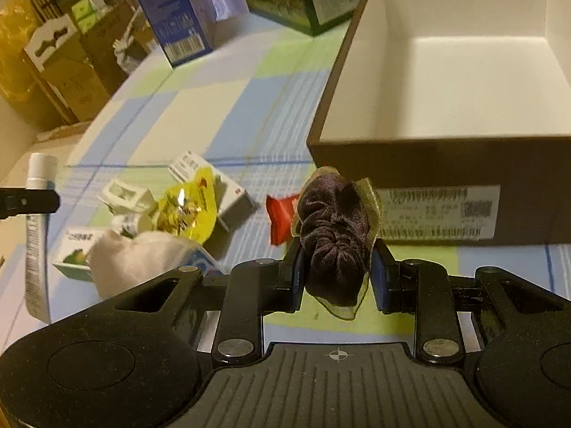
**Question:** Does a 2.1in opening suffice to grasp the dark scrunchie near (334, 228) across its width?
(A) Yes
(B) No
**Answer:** (A) Yes

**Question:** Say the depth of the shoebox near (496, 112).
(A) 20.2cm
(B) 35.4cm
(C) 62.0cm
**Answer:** (B) 35.4cm

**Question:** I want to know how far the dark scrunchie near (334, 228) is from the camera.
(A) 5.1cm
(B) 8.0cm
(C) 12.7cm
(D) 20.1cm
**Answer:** (C) 12.7cm

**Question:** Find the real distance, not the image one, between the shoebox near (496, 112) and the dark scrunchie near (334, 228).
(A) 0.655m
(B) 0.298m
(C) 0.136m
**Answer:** (B) 0.298m

